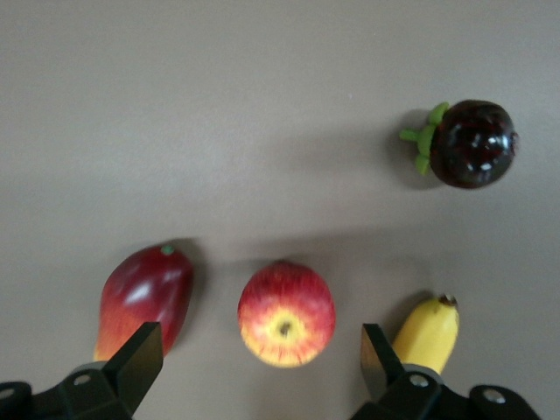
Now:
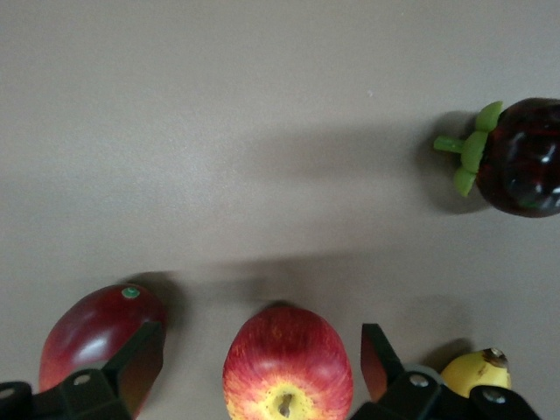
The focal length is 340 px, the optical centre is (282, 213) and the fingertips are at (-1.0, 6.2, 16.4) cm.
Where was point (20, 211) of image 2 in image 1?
[77, 191]
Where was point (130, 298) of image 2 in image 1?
[167, 254]
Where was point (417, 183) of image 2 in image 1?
[388, 166]
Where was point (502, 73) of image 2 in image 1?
[452, 79]
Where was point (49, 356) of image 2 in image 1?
[107, 298]
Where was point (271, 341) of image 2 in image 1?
[274, 283]
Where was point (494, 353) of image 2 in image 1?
[448, 299]
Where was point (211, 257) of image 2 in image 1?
[227, 226]
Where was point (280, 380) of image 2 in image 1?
[280, 310]
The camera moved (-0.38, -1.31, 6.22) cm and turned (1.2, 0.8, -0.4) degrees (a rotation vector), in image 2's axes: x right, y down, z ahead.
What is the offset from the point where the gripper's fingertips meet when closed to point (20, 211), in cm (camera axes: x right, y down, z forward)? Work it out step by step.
Same point in image 1: (77, 191)
Lens distortion: small
Corrected for the turn = (77, 191) rotated by (-1.2, -0.8, 0.4) degrees = (71, 197)
Disparity in x = 71 - 20 = 51 px
Pixels from centre = 71 - 282 = -211 px
Depth = (focal length * move right - pixels from centre * move ahead) / disparity = (340 * (-0.38) - (-211) * 6.22) / 51 = (-129.2 - (-1312.42)) / 51 = 1183.22 / 51 = 23.2 cm
Right of the camera: about -18.1 cm
Down from the camera: about -0.2 cm
Offset = (right, down, depth) - fingertips = (-18.1, -0.2, 23.2) - (-1.0, 6.2, 16.4) = (-17.1, -6.4, 6.8) cm
Between the fingers? no
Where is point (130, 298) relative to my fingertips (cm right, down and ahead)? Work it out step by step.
Same point in image 1: (167, 254)
Lens distortion: small
Corrected for the turn = (167, 254) rotated by (-1.2, -0.8, 0.4) degrees = (161, 261)
Disparity in y = 261 - 298 = -37 px
Pixels from centre = 261 - 213 = 48 px
Depth = (focal length * move down - pixels from centre * move ahead) / disparity = (340 * (-1.31) - 48 * 6.22) / (-37) = (-445.4 - 298.56) / (-37) = -743.96 / (-37) = 20.1 cm
Right of the camera = (x - centre x) * depth / focal length = (130 - 282) * 20.1 / 340 = -9.0 cm
Down from the camera = (y - centre y) * depth / focal length = (298 - 213) * 20.1 / 340 = 5.0 cm
Offset = (right, down, depth) - fingertips = (-9.0, 5.0, 20.1) - (-1.0, 6.2, 16.4) = (-8.0, -1.2, 3.7) cm
Between the fingers? no
